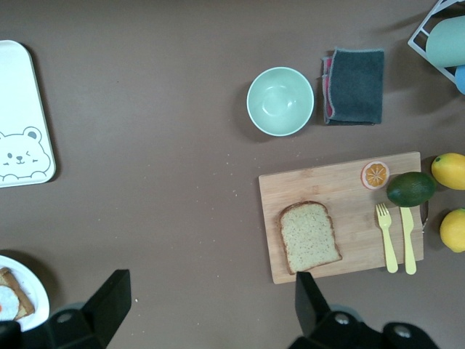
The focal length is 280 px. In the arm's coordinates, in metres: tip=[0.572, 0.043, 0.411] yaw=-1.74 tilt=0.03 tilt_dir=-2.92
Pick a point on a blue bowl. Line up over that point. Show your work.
Blue bowl: pixel (280, 96)
Spot straight below the gripper: (224, 176)
Offset right in the image ≈ 0.108 m
Offset up in the image ≈ 0.153 m
Image right, in the arm's axes = (cos(yaw), sin(yaw)) = (cos(-1.74), sin(-1.74)) = (-0.168, -0.986)
Image up, in the arm's axes = (-sin(yaw), cos(yaw)) = (0.986, -0.168)
Move = offset right × image right + offset up × image up = 0.108 × (-0.168, -0.986) + 0.153 × (0.986, -0.168) = (0.133, -0.132) m
New position = tip + move = (0.572, 0.043) + (0.133, -0.132) = (0.705, -0.089) m
Distance to move = √(0.133² + (-0.132)²) = 0.187 m
Lined up already (within 0.02 m)? 0.187 ≥ 0.02, so no
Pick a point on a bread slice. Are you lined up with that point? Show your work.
Bread slice: pixel (304, 222)
Spot straight below the gripper: (224, 176)
Offset right in the image ≈ 0.157 m
Offset up in the image ≈ -0.091 m
Image right, in the arm's axes = (cos(yaw), sin(yaw)) = (cos(-1.74), sin(-1.74)) = (-0.168, -0.986)
Image up, in the arm's axes = (-sin(yaw), cos(yaw)) = (0.986, -0.168)
Move = offset right × image right + offset up × image up = 0.157 × (-0.168, -0.986) + (-0.091) × (0.986, -0.168) = (-0.116, -0.140) m
New position = tip + move = (0.572, 0.043) + (-0.116, -0.140) = (0.456, -0.097) m
Distance to move = √((-0.116)² + (-0.140)²) = 0.182 m
Lined up (within 0.02 m)? 0.182 ≥ 0.02, so no
